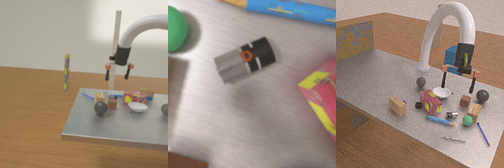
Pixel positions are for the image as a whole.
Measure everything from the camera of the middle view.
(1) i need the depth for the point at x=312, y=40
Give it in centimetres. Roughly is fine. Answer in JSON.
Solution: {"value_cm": 25}
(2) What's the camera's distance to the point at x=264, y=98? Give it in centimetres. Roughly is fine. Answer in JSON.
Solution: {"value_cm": 25}
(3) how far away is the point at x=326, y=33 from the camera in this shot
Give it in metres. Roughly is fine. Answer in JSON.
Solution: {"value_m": 0.25}
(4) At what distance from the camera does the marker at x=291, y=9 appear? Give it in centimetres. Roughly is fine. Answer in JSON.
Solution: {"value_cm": 22}
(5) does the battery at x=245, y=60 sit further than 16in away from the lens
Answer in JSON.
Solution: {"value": false}
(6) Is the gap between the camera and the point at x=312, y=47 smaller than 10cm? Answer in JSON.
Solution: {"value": false}
